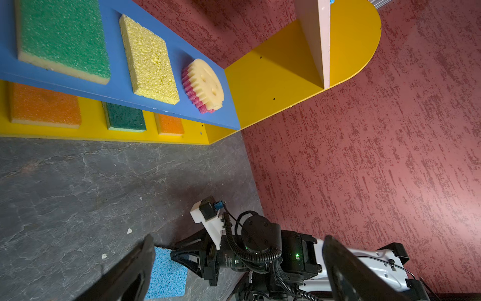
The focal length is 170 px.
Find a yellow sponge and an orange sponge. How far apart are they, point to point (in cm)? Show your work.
Yellow sponge: at (152, 79), depth ≈ 26.9 cm
Orange sponge: at (169, 127), depth ≈ 43.9 cm
Offset in the image plane ≈ 6.5 cm
Depth offset = 43.9 − 26.9 = 17.0 cm
Straight-line distance = √(offset in the image plane² + depth offset²) = √(6.5² + 17.0²) = 18.2 cm
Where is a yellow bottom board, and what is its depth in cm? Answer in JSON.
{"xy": [92, 130], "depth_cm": 30.7}
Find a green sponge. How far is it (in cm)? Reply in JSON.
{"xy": [124, 118], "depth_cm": 34.4}
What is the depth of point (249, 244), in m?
0.280
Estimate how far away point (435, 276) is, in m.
0.586
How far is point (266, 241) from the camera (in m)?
0.282
